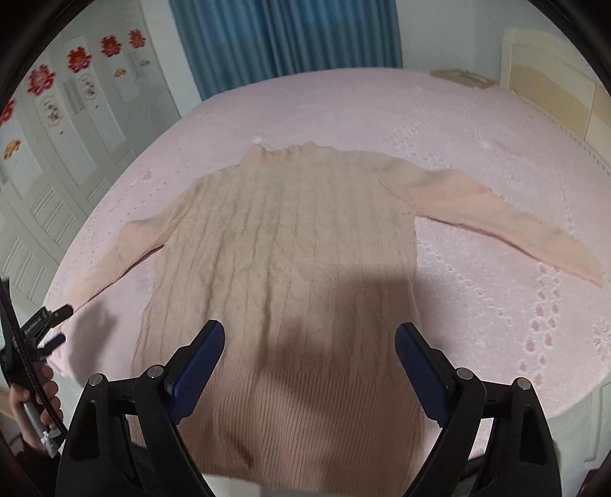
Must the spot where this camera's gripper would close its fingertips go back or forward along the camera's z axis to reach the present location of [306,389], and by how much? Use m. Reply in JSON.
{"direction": "forward", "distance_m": 0.052}

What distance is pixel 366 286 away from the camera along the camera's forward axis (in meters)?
0.23

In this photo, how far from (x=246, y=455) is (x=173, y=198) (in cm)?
46.5

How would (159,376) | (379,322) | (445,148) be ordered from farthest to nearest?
1. (445,148)
2. (379,322)
3. (159,376)

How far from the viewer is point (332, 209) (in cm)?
31.0

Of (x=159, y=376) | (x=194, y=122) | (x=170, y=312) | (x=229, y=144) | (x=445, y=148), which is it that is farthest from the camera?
(x=194, y=122)

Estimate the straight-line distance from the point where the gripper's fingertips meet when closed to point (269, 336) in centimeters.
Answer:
10.1

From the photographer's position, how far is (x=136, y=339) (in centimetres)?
23.3

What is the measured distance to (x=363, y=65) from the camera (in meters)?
1.46

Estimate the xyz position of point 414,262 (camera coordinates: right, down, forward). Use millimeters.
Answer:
(115, 2, 243)

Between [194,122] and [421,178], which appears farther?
[194,122]

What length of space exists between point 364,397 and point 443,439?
0.14 metres

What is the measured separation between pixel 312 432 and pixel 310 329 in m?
0.10

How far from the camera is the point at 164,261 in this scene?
12.01 inches

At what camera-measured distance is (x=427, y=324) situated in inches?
7.92

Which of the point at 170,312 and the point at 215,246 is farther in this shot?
the point at 215,246

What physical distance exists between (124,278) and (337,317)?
349 mm

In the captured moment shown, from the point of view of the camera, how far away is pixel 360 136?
1.469 feet

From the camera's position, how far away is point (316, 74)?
1065 millimetres

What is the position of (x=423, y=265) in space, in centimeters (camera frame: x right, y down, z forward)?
(12.6, 0.5, 24.2)

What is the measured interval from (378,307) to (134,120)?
225.6 centimetres

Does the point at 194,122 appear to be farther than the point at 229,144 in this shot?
Yes

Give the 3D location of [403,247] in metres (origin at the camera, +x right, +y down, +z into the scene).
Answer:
(0.108, -0.015, 0.257)

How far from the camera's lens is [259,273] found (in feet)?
0.86

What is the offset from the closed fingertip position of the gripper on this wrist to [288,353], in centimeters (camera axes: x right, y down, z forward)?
(-2.1, 4.7, 7.4)

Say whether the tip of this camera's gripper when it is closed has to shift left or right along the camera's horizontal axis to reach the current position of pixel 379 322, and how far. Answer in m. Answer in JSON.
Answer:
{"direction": "right", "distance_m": 0.064}

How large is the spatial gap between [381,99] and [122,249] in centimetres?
82.3
